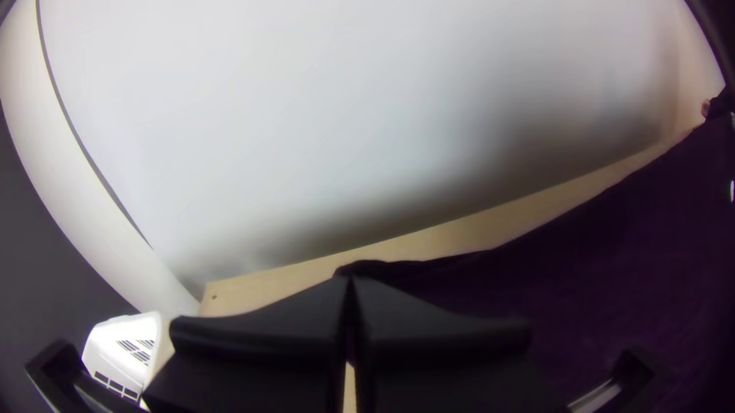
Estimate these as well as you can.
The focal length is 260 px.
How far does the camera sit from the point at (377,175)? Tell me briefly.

Estimated at 0.461 meters.

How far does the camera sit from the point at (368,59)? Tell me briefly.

Estimated at 0.343 meters.

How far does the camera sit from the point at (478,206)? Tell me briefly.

Estimated at 0.493 meters.

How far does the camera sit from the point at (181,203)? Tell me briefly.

Estimated at 0.509 meters.

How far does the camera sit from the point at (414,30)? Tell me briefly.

Estimated at 0.312 meters.

